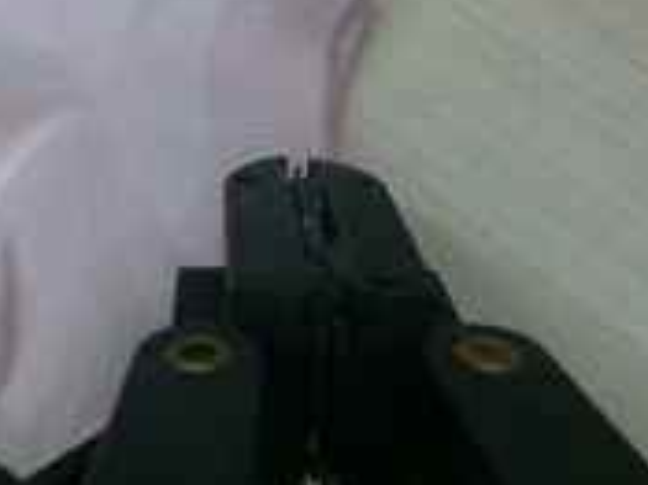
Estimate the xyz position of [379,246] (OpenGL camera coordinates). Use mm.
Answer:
(5, 0, -81)

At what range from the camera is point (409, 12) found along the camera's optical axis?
12.9cm

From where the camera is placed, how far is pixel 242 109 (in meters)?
0.100

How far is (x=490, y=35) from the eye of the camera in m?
0.129

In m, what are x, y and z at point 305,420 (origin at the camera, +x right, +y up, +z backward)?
(-0.002, -0.017, -0.078)

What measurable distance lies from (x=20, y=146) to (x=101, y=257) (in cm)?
3.2

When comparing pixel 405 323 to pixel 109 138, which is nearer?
pixel 405 323

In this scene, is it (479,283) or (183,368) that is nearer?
(183,368)

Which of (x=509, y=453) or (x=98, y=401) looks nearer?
(x=509, y=453)

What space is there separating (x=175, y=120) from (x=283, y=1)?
0.031 m

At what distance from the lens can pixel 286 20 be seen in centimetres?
12.1

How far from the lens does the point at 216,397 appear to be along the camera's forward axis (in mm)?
63

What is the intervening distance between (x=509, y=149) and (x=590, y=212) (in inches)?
0.58

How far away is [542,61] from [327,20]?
34mm

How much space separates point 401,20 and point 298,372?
2.84 inches

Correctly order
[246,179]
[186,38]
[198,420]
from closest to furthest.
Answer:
[198,420] < [246,179] < [186,38]

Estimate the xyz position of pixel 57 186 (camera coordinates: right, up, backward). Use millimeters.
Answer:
(-35, 7, -103)

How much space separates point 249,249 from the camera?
81mm

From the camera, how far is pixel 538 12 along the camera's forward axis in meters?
0.131

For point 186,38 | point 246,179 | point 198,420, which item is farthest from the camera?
point 186,38

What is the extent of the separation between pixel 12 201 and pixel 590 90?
0.293 ft

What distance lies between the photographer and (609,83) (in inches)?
5.07

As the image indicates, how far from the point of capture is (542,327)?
0.120m
